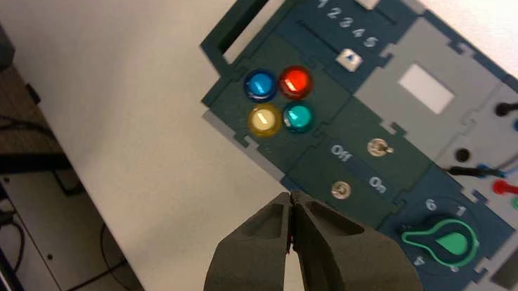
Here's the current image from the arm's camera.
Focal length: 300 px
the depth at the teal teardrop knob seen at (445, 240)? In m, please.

0.260 meters

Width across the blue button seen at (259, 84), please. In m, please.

0.029 meters

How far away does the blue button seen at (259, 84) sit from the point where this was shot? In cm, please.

28.0 centimeters

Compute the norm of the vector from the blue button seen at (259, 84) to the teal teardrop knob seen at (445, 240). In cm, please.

21.7 centimeters

